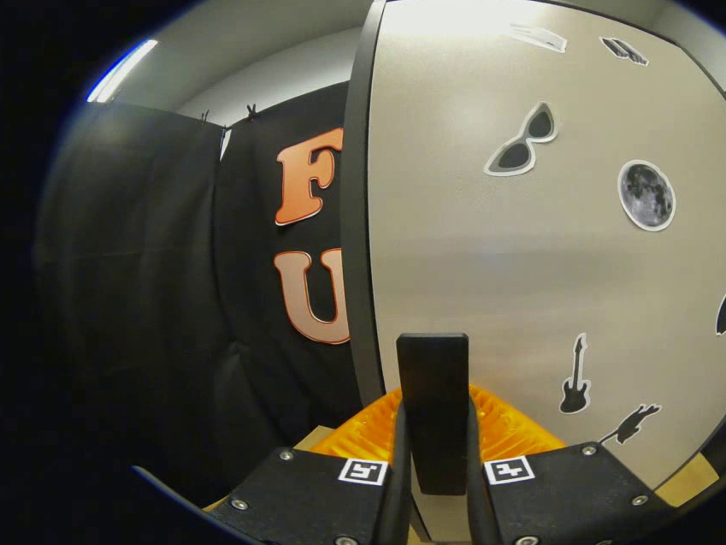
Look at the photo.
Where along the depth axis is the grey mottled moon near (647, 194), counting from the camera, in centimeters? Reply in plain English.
Looking through the camera, the grey mottled moon near (647, 194) is about 8.5 centimeters away.
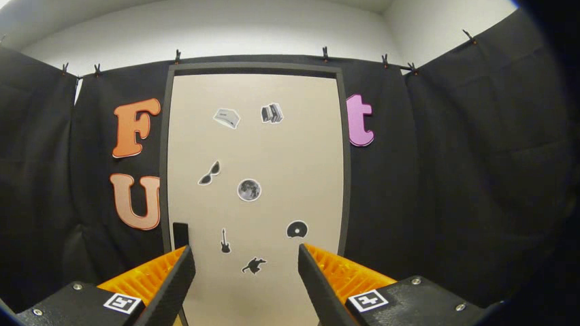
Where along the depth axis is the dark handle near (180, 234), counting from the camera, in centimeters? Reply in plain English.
Looking through the camera, the dark handle near (180, 234) is about 35.0 centimeters away.
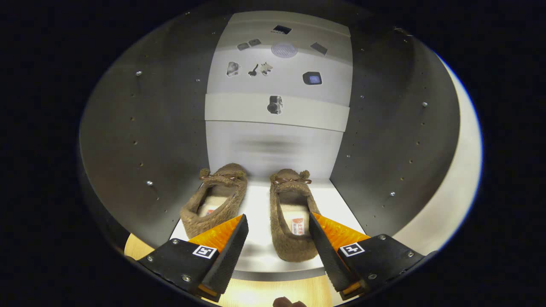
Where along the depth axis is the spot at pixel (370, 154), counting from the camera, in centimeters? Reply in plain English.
Looking through the camera, the spot at pixel (370, 154) is about 21.4 centimeters away.
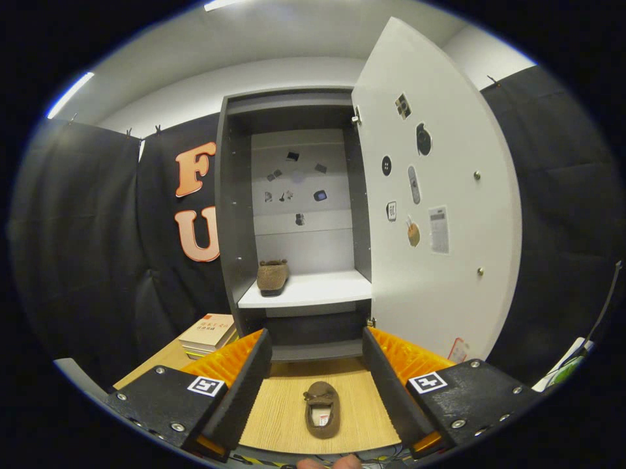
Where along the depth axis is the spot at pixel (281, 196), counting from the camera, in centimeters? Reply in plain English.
Looking through the camera, the spot at pixel (281, 196) is about 71.6 centimeters away.
